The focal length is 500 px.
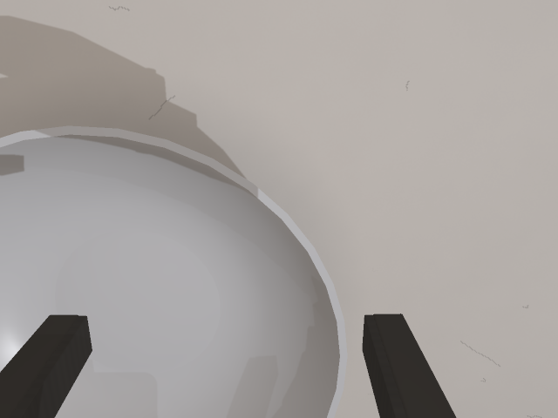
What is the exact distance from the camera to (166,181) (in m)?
0.209

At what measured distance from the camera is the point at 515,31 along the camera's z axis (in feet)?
0.675

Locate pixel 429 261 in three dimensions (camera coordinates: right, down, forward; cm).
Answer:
(7.2, 2.5, 24.1)

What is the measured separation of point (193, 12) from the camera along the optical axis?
203mm

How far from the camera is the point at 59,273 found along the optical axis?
0.238 m

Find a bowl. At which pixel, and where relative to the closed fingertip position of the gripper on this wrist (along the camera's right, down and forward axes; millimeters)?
(165, 279), offset (-41, 4, 116)

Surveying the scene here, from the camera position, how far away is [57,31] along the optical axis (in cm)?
20.5

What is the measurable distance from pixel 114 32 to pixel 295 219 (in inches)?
4.36

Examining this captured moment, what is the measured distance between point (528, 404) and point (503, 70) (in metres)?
0.178

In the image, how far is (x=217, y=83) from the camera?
21.2cm

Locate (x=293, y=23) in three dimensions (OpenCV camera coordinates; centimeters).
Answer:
(0.6, -7.6, 20.4)

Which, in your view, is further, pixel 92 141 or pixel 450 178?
pixel 450 178

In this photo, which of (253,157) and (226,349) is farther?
(226,349)

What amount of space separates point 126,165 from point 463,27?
14.8cm

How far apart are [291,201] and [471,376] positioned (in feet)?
0.446

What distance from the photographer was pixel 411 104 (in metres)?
0.215

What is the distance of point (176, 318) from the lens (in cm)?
24.6

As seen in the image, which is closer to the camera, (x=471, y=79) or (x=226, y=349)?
(x=471, y=79)
